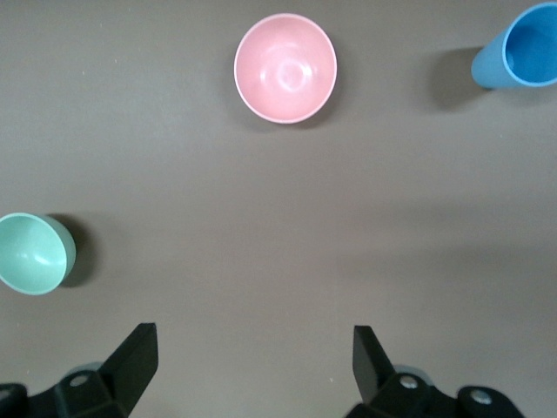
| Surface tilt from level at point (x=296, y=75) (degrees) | 9 |
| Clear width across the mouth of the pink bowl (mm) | 126 |
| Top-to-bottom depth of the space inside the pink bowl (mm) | 42 |
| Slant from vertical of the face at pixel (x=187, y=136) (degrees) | 90 |
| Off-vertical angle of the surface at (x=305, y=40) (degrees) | 41 |
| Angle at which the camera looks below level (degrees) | 77 |
